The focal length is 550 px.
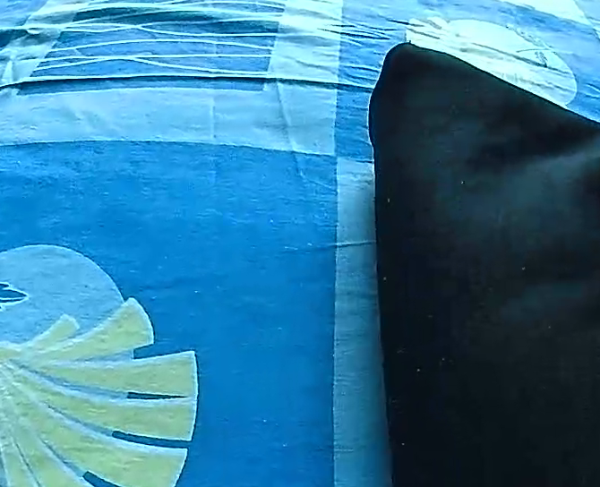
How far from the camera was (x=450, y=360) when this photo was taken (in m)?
0.16

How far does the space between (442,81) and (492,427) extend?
168 millimetres

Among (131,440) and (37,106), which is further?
(37,106)

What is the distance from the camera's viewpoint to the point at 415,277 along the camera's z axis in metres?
0.19

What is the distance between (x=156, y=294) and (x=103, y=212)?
5.2cm

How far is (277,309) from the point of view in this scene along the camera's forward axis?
200 mm

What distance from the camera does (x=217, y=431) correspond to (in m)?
0.17

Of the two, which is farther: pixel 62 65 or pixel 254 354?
pixel 62 65

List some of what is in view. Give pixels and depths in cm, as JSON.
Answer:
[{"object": "bedspread", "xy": [55, 282], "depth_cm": 20.1}, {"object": "large yellow fan-leaf motif", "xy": [36, 444], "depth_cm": 15.9}]

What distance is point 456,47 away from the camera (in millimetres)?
344

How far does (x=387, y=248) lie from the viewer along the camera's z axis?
0.658 ft

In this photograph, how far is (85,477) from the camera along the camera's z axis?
15.3 centimetres

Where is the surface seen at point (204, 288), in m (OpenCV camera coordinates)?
(-0.036, 0.016, 0.203)

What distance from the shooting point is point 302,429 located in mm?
170

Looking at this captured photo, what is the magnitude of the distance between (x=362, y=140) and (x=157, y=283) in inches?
4.85

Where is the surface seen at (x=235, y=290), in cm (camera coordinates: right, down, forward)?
(-2.4, 1.7, 20.4)

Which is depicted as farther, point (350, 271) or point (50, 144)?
point (50, 144)

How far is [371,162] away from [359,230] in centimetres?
4.5
